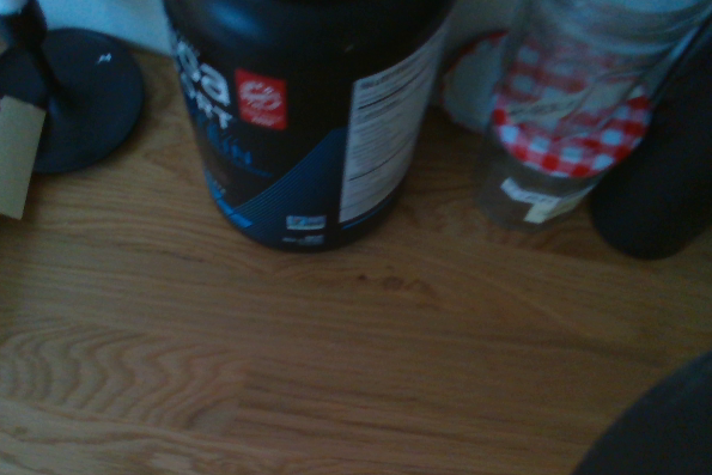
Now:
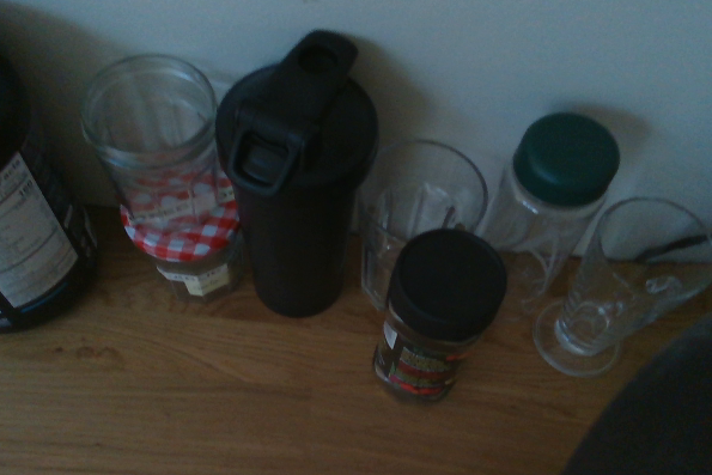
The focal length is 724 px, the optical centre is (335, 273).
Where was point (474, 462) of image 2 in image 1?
out of view
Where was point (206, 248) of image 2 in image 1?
[608, 161]
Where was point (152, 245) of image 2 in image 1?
[540, 153]
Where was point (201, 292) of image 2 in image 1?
[542, 219]
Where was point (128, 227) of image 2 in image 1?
[506, 127]
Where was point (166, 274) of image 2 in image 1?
[517, 193]
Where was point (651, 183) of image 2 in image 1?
out of view
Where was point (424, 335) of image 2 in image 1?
out of view
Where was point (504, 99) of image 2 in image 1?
out of view
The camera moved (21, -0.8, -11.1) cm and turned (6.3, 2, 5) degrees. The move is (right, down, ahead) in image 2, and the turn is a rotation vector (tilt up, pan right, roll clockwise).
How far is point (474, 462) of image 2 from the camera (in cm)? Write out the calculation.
Same point in image 1: out of view, so can't triangulate
Depth ≈ 53.5 cm
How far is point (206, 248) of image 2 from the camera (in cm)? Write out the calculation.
Same point in image 1: (608, 161)
Lens distortion: small
Without the rotation = (608, 161) rotated by (-6.3, -2, -5) degrees = (569, 221)
Shift in x = 569 − 206 = 363 px
Pixels from centre = 569 − 335 = 234 px
Depth = (focal length × move right − pixels from centre × move ahead) ÷ shift = (724 × 21 − 234 × (-11.1)) ÷ 363 = (15204 − (-2597.4)) ÷ 363 = 17801.4 ÷ 363 = 49.0 cm
